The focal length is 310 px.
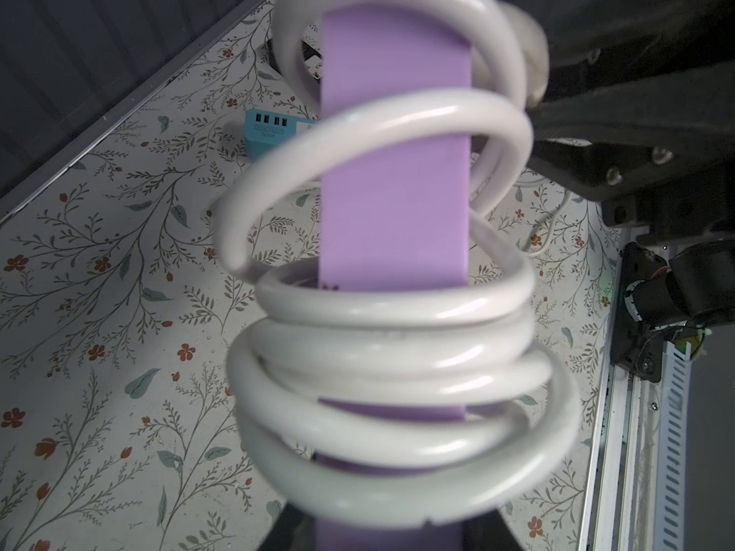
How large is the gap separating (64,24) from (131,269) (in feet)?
0.855

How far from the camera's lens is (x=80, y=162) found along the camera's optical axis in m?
0.391

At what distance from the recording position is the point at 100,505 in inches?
11.31

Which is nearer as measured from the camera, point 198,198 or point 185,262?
point 185,262

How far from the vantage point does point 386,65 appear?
0.061 m

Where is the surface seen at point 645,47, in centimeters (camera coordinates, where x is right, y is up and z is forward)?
(9.2, 7.1, 9.6)

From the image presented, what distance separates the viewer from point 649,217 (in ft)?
0.404

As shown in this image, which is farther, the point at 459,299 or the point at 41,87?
the point at 41,87

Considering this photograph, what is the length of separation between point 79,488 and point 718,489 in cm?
71.0

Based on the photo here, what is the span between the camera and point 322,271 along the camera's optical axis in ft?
0.205

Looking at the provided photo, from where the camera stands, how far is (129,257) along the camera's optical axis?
363 millimetres

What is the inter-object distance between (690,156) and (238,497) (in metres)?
0.385

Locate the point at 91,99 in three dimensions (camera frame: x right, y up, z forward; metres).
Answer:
(-0.350, 0.211, 0.418)

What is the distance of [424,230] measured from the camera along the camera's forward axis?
6.1 cm

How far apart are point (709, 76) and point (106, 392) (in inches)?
17.66

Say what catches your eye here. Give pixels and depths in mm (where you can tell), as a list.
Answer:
- cord (376, 344)
- strip (392, 190): 61 mm

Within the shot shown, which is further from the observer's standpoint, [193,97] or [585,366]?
[193,97]

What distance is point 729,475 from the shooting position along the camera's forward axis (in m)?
0.373
